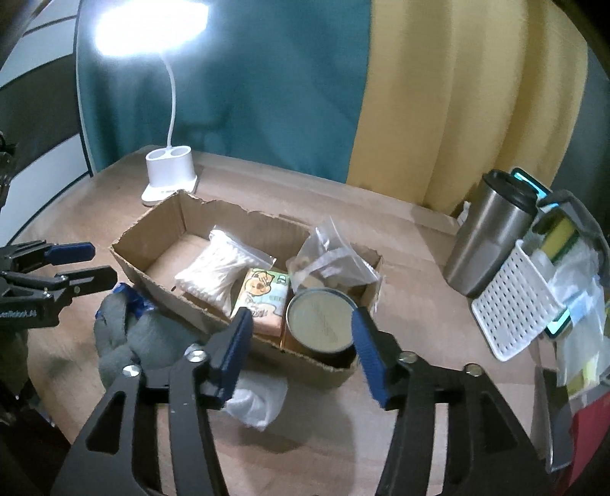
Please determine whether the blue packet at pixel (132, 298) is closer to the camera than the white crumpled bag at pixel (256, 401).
No
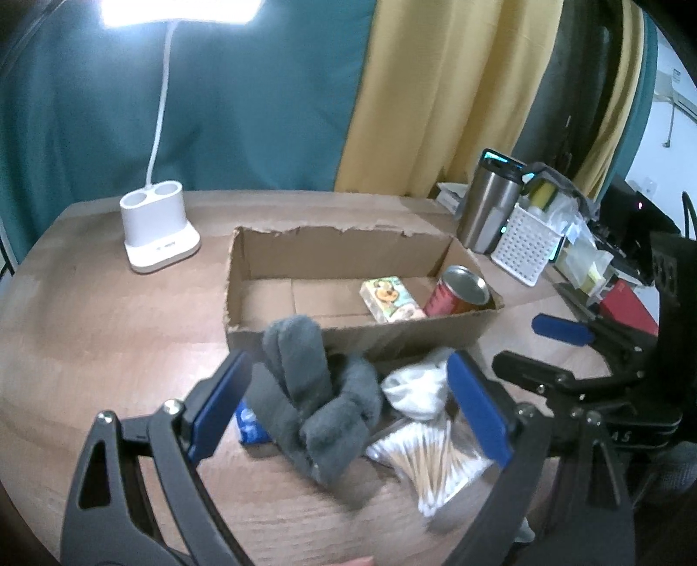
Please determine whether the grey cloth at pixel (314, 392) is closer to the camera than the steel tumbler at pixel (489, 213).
Yes
